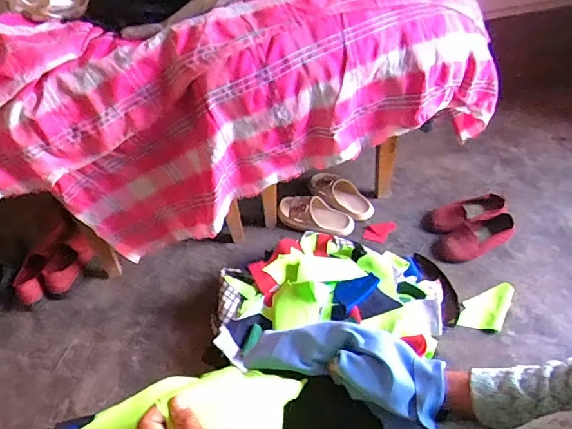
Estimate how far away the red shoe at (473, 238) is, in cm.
120.3
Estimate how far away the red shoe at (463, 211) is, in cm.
126.7
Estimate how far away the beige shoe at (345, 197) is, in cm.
134.6
